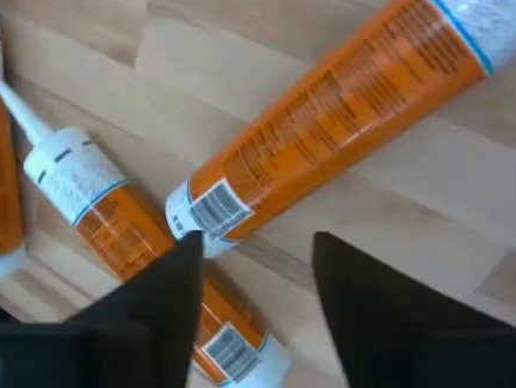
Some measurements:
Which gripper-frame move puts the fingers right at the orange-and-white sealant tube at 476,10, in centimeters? Go 7.5 centimetres to the right, 6.4 centimetres up and 4.4 centimetres forward.
